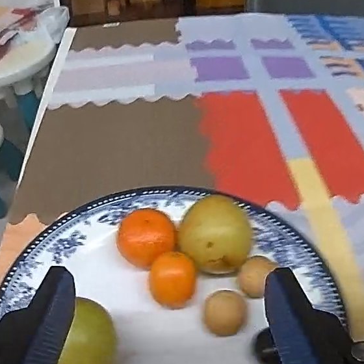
Does the small orange tangerine at column 173, row 279 fit in 0.64 in of space side to side? (yes/no)
Answer:
No
